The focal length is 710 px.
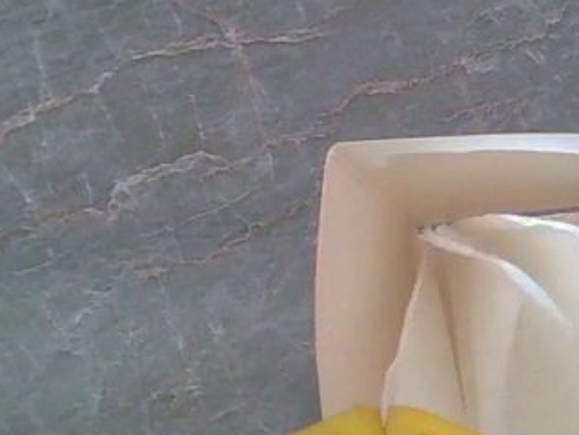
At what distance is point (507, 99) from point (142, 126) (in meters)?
0.12

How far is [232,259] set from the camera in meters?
0.24

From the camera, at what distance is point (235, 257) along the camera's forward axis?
23.6cm

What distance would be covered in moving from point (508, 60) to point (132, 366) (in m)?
0.16

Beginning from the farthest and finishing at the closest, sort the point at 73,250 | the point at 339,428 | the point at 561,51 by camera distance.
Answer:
the point at 73,250, the point at 561,51, the point at 339,428

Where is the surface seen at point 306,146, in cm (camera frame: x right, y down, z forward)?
(0.6, -2.4, 23.6)

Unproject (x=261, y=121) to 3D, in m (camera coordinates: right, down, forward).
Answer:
(-0.009, -0.032, 0.240)

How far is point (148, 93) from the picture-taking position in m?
0.25

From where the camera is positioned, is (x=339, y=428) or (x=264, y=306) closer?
(x=339, y=428)

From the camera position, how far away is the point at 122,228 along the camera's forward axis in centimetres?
24.4

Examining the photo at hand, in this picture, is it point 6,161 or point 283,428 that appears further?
point 6,161

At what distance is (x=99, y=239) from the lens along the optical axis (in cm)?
24.5

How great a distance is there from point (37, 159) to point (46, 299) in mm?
47

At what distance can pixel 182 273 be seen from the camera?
0.24 meters

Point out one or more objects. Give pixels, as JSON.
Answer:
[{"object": "coffee filters", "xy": [563, 328]}, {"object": "open white box", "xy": [363, 273]}]

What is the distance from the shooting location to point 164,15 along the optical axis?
9.86 inches

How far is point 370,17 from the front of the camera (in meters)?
0.24

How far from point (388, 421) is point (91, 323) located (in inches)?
6.81
